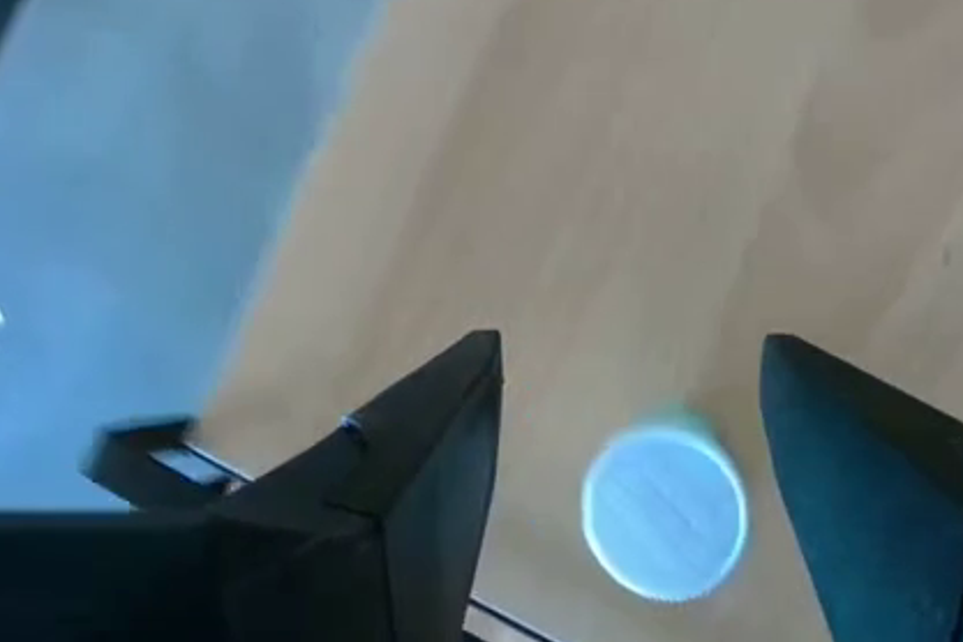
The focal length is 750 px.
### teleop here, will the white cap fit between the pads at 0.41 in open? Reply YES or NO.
NO

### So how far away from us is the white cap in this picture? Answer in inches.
About 4.7 in from the camera.

